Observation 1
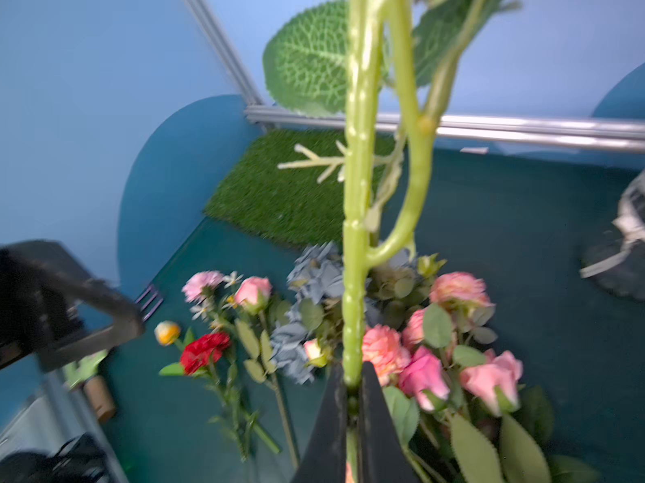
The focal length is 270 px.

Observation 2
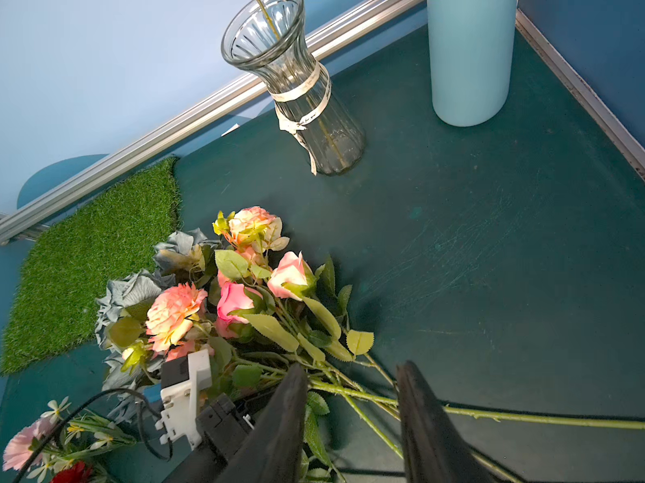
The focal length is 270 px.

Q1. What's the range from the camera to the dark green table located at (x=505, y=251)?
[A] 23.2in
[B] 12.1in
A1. B

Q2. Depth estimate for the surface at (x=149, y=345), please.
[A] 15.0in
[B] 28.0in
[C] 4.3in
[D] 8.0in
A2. A

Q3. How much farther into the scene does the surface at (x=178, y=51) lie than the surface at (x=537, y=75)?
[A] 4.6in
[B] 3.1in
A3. A

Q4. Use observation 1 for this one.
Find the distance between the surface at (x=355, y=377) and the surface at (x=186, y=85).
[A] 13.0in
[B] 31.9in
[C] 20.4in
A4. B

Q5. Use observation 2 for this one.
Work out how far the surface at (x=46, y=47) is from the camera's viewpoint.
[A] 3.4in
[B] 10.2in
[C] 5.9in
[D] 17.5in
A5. D

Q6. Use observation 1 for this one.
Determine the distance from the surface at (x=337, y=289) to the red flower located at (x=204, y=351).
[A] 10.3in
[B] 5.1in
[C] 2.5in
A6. A

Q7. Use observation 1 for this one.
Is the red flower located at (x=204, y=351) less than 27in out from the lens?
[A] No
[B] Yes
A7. B

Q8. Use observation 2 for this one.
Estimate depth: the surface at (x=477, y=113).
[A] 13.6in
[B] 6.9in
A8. A

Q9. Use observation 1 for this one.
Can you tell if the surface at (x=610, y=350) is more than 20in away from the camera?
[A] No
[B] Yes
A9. A

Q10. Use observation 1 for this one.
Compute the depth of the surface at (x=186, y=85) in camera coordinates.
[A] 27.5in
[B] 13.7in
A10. A

